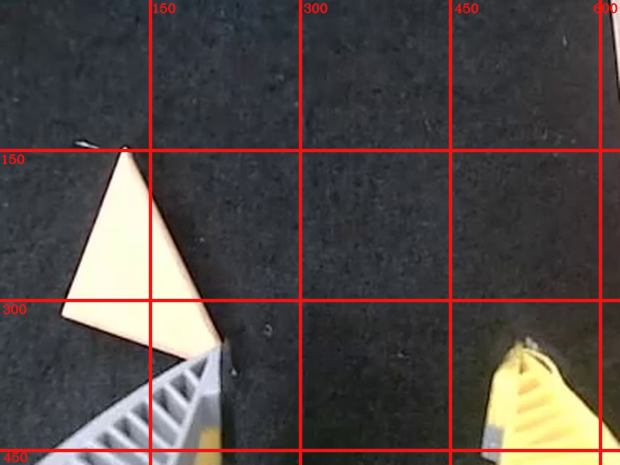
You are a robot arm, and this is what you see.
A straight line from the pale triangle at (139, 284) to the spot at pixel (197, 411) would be 3.9 cm long.
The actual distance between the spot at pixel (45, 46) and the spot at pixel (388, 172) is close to 7.7 cm.
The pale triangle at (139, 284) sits 13.9 cm from the camera.
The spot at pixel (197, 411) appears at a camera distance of 10.8 cm.
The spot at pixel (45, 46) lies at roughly 15.8 cm from the camera.
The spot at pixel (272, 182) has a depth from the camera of 15.3 cm.
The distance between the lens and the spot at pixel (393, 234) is 15.1 cm.
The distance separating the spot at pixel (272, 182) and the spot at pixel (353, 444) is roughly 5.4 cm.
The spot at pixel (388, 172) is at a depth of 15.4 cm.
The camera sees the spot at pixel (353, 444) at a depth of 14.1 cm.
